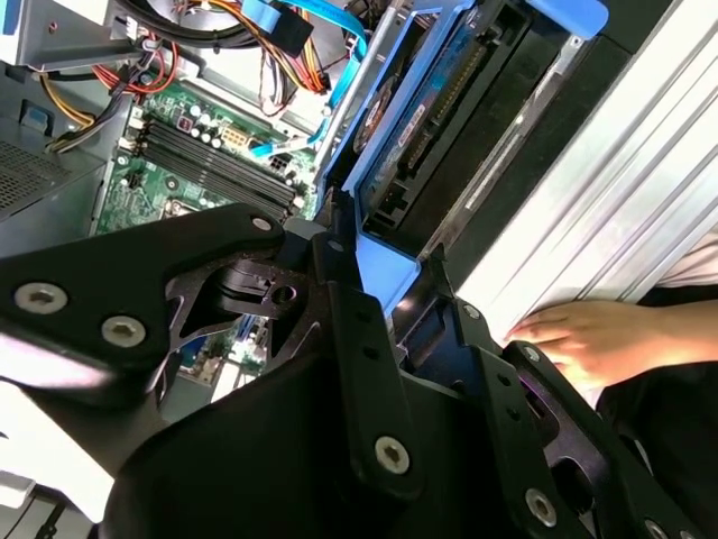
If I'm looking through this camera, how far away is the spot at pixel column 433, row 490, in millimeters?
69 millimeters

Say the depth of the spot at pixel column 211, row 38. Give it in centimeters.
29 centimeters

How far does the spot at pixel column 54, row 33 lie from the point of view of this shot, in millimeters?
228 millimeters

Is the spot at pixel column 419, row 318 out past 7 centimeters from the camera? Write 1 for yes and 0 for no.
1

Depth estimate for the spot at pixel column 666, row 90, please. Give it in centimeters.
37 centimeters

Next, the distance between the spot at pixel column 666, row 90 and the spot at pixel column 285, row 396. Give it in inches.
17 inches

